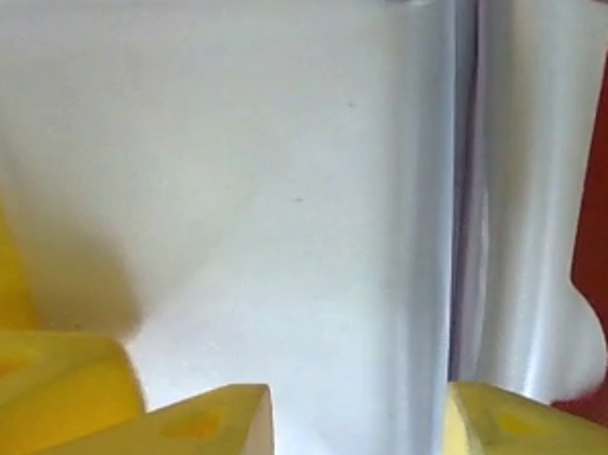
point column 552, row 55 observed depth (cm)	8
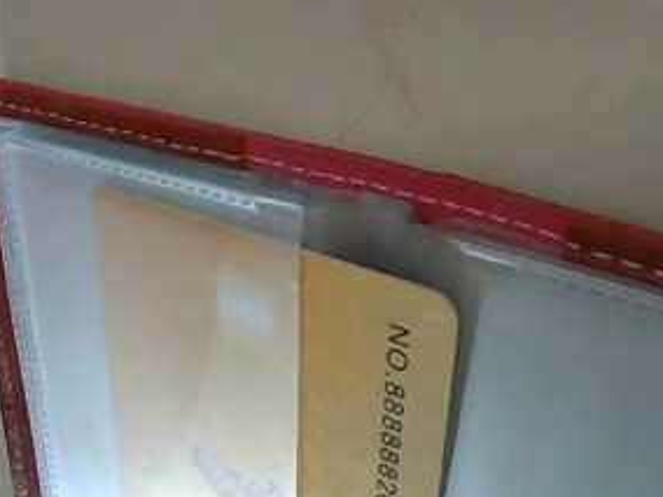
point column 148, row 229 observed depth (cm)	12
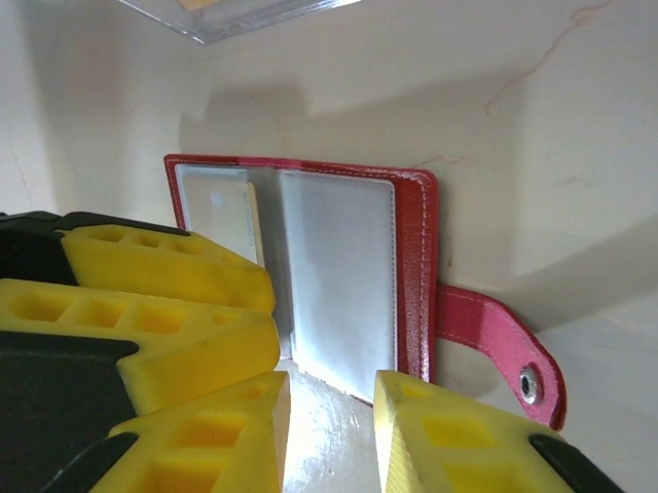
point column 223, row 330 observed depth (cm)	9
